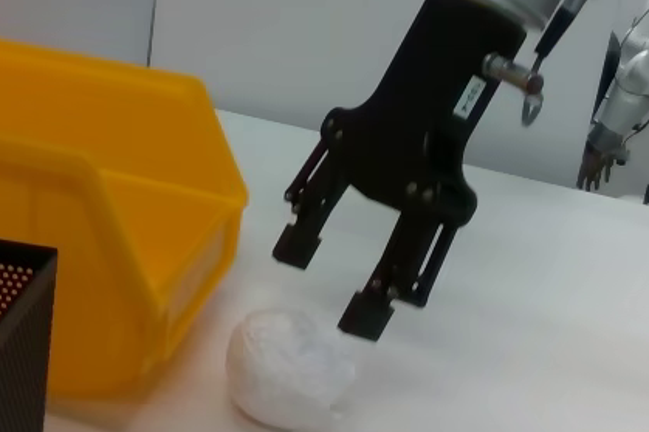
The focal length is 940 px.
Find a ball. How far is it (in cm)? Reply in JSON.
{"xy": [290, 373], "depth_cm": 42.0}
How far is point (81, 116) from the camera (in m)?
0.516
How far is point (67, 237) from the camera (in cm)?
39.0
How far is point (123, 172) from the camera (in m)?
0.519
